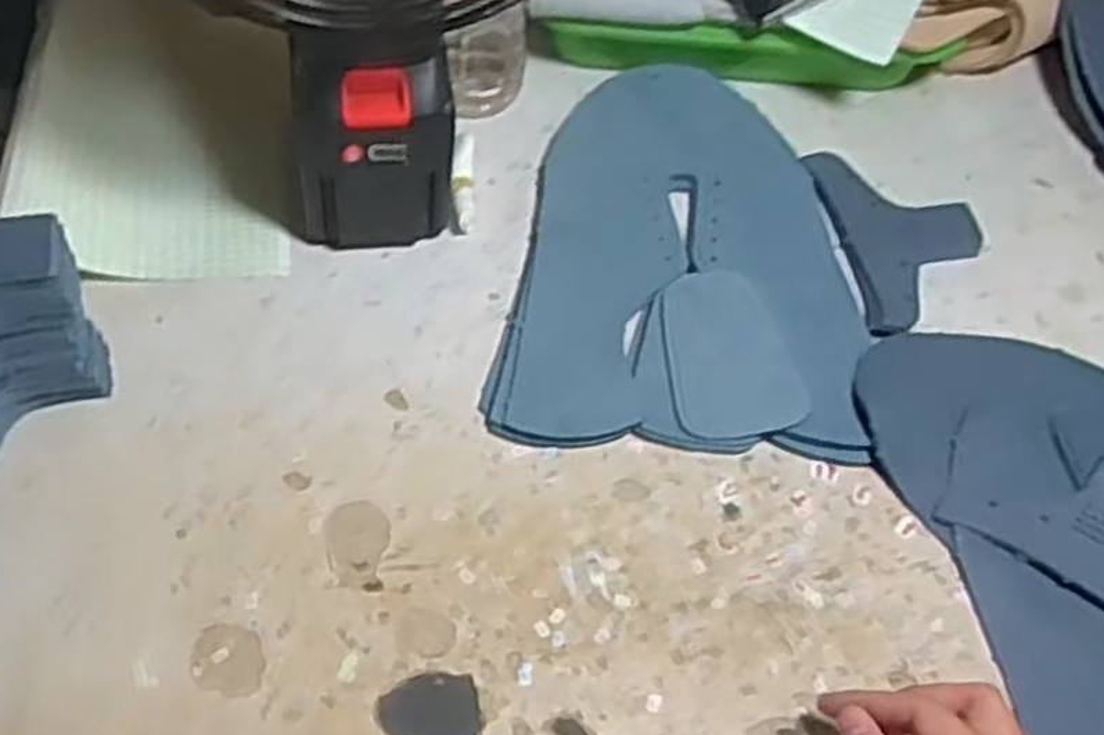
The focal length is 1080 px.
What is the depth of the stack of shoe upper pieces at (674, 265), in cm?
56.8
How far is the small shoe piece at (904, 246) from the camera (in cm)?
58.5
